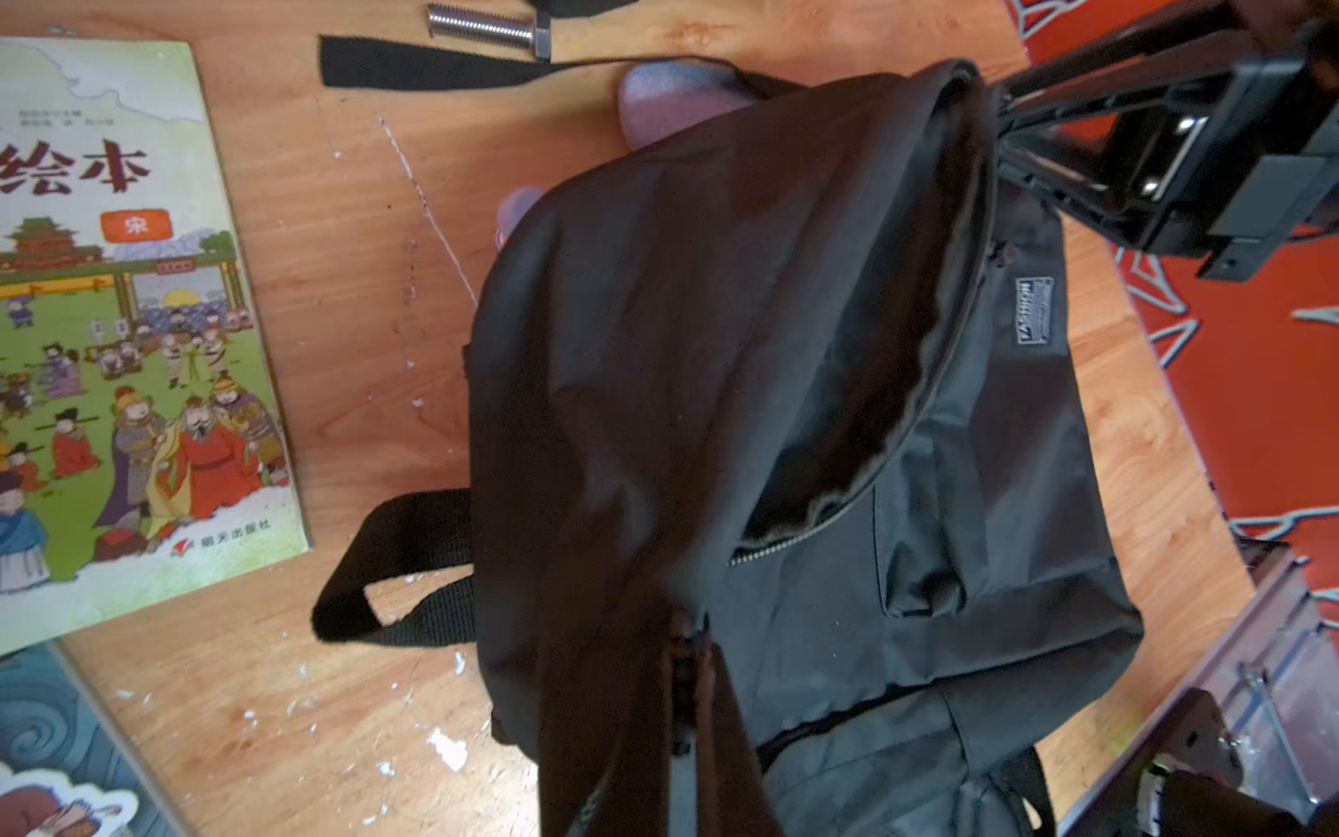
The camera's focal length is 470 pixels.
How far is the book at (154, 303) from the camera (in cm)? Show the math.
True size ≈ 23.5 cm
Edges: (154, 42), (154, 602)
Size in pixels = 602 - 42 = 560 px
Depth = focal length * true size / size in pixels = 470 * 23.5 / 560 = 19.7 cm
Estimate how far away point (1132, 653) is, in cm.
29.2
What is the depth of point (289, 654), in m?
0.199
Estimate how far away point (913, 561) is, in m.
0.285
